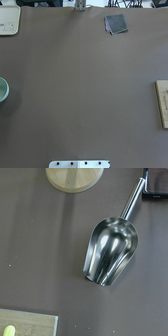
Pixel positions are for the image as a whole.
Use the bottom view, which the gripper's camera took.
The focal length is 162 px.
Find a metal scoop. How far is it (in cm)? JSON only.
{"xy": [112, 253], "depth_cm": 34.4}
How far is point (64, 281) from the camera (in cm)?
36.4
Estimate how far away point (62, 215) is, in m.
0.397
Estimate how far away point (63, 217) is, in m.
0.395
